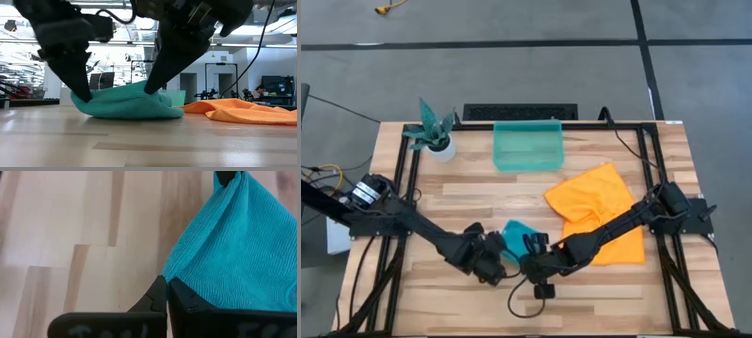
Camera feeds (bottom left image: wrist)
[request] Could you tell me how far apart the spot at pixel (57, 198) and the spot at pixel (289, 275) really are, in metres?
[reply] 0.249 m.
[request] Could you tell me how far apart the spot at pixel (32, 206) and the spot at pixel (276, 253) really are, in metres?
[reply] 0.256 m.
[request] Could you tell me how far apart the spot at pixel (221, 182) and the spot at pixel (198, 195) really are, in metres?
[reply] 0.027 m.
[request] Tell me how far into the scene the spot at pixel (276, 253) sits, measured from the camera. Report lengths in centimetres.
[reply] 13.6 cm.
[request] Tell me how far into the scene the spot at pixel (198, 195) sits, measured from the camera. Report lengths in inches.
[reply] 6.6 in.
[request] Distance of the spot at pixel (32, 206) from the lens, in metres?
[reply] 0.169 m.
